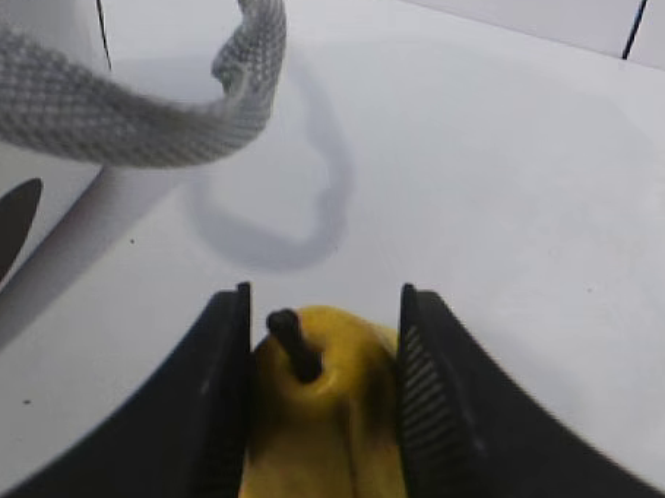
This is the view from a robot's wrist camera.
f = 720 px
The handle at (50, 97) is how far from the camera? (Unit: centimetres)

10.7

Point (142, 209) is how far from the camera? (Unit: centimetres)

29.6

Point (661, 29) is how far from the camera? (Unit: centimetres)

40.7

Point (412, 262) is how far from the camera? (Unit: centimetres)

28.0

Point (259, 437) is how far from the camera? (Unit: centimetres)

11.4

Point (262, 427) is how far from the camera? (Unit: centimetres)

11.4

